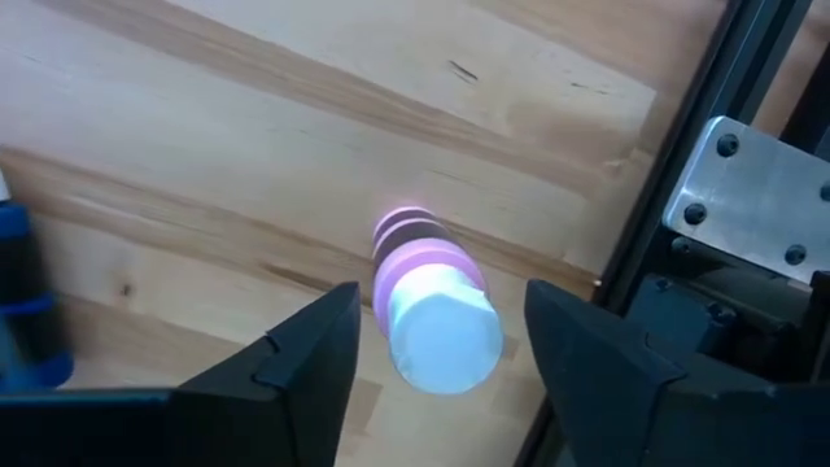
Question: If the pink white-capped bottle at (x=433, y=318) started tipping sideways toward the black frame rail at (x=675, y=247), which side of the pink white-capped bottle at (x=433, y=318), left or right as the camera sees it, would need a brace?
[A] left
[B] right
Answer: B

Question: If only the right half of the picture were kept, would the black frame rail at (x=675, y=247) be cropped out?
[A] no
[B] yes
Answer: A

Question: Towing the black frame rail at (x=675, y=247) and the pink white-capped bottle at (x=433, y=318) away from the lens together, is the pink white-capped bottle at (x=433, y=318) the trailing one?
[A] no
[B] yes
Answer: B

